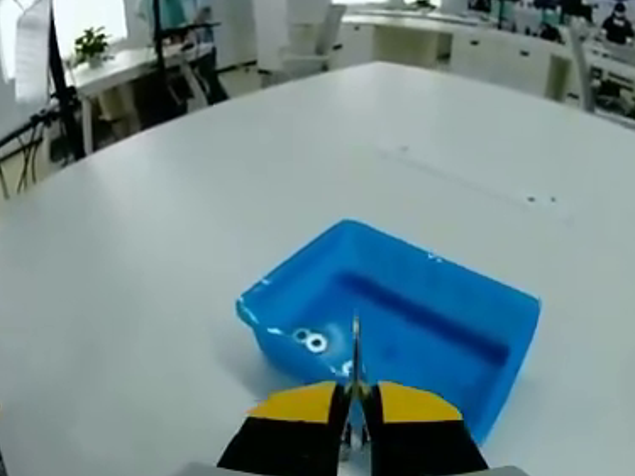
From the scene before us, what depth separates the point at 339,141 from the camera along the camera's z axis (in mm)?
549

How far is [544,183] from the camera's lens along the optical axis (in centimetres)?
41.6

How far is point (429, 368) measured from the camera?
0.761ft

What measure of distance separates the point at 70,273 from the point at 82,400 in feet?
0.561

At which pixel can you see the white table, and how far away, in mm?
(148, 217), 409 mm

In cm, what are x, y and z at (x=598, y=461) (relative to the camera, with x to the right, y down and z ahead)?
(17.8, 15.6, 14.6)

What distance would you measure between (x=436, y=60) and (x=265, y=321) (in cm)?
396.7

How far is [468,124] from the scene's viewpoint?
1.934 feet

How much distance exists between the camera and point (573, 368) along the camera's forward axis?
0.209m

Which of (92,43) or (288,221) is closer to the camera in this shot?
(288,221)

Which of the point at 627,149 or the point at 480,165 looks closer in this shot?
the point at 480,165

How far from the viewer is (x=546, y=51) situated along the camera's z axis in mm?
1780

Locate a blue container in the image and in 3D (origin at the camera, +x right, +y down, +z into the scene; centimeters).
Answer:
(392,319), at (5.7, 6.4, 26.9)

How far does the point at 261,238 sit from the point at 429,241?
169 mm

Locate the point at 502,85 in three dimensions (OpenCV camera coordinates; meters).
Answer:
(1.303, -1.078, 2.138)

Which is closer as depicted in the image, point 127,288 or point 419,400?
point 419,400

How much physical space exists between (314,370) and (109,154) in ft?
1.988

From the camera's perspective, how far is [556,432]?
0.571ft

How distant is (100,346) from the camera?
25.9cm
